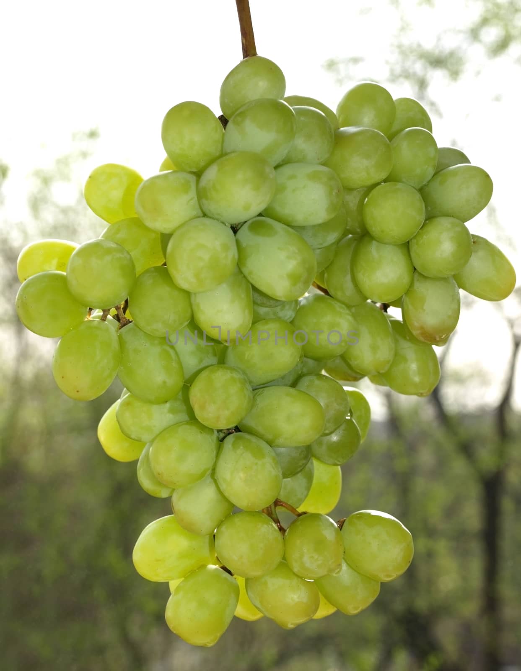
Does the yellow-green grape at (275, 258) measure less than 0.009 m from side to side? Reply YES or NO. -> NO
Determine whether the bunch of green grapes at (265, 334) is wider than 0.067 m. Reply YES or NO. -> YES
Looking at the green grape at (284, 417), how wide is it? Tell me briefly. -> Around 0.019 m, I'd say.
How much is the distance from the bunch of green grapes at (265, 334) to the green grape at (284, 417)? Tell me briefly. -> Approximately 0.027 m.
